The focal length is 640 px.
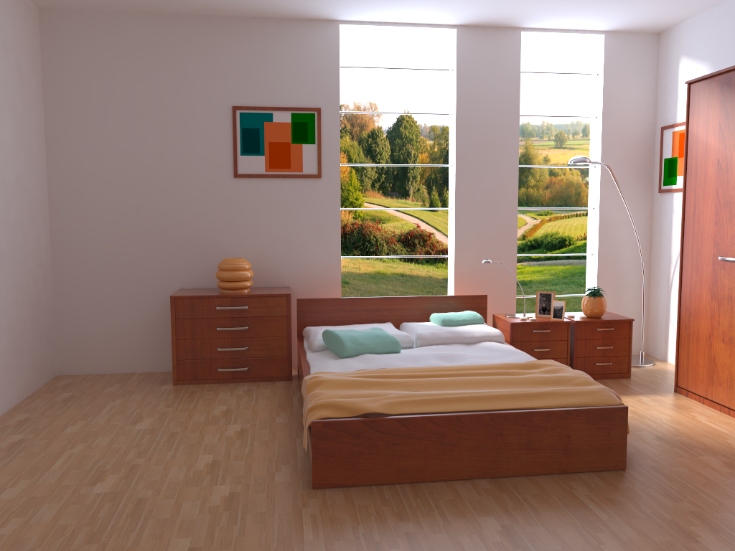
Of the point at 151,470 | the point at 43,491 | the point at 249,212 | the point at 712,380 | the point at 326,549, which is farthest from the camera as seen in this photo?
the point at 249,212

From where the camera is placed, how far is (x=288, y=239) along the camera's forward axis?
189 inches

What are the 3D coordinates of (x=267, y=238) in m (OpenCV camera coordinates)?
(-0.75, -0.28, 4.77)

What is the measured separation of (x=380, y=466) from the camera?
2.73 metres

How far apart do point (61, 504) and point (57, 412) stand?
1.37m

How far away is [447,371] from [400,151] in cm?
405

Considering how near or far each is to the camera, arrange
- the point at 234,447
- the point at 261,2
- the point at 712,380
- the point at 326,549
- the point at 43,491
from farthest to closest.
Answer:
the point at 261,2, the point at 712,380, the point at 234,447, the point at 43,491, the point at 326,549

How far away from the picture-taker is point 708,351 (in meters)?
3.85

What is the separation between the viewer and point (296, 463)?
298cm

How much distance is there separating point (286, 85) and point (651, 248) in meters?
3.19

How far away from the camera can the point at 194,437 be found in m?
3.34

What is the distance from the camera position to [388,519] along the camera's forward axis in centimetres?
244

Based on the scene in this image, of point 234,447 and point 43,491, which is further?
point 234,447

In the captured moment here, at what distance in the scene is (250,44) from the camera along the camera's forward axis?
182 inches

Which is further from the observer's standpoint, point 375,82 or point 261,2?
point 375,82

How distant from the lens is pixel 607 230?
16.9ft

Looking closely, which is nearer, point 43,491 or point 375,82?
point 43,491

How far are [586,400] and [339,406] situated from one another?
1131mm

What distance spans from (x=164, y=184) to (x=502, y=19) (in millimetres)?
2762

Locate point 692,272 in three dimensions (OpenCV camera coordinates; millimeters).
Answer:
(2031, -16, 3981)

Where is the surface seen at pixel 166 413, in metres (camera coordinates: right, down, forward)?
(-1.18, 0.81, 3.75)

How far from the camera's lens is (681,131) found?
4780 mm

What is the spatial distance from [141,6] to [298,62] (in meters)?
1.13
